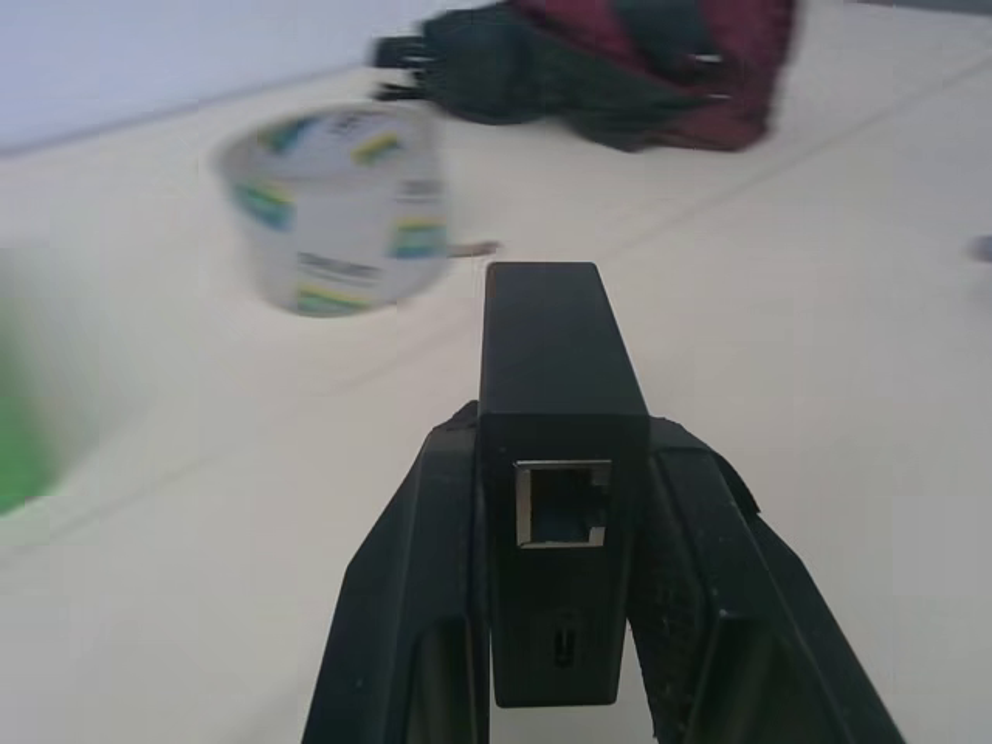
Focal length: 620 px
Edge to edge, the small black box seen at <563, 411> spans 1.9 cm.
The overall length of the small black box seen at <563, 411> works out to 6.9 cm.
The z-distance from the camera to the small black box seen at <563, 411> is 6.9 cm.
